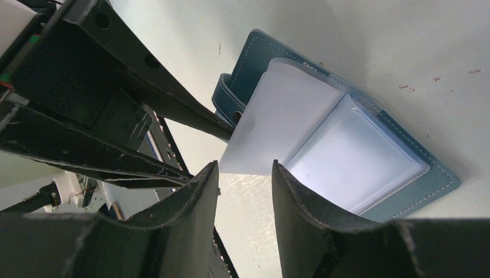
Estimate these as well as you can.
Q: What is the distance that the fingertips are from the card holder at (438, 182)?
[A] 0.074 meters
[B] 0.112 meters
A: B
